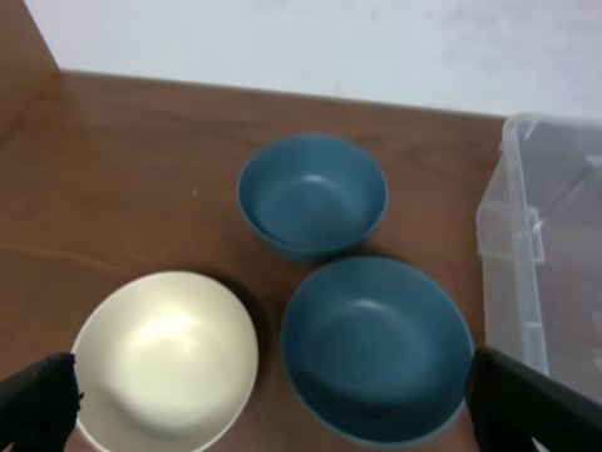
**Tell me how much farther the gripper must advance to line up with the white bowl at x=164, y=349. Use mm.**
257

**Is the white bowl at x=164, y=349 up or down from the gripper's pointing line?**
down

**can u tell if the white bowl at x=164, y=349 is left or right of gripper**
left

